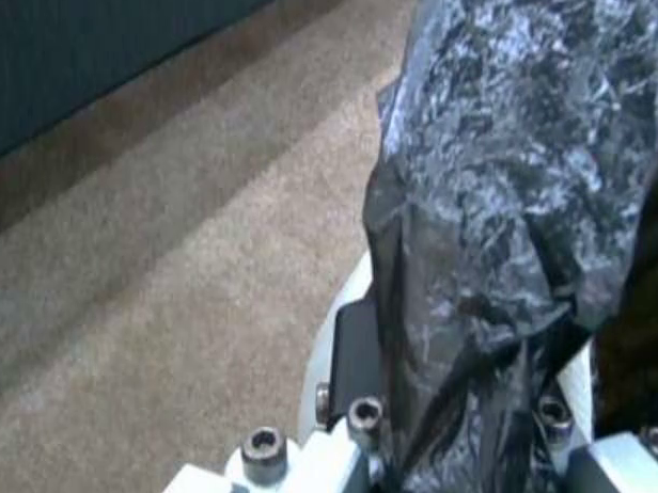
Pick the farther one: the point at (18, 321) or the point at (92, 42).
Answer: the point at (18, 321)
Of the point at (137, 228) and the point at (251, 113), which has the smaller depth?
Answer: the point at (137, 228)
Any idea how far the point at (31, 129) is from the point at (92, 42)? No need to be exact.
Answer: ~6 centimetres
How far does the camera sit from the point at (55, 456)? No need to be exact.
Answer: ~46 centimetres
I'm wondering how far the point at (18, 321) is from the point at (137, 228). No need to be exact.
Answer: ~13 centimetres
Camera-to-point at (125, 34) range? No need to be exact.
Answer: ~41 centimetres
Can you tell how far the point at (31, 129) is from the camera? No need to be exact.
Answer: ~38 centimetres
